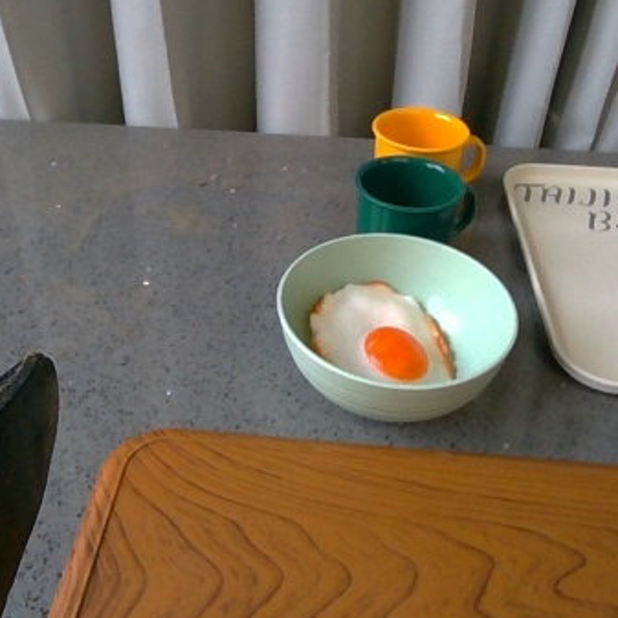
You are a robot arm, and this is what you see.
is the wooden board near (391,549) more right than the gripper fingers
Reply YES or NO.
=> YES
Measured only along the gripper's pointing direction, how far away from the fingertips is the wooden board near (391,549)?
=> 12.7 cm
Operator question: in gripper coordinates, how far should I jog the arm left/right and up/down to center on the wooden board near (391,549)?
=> right: 4.0 cm and down: 21.0 cm
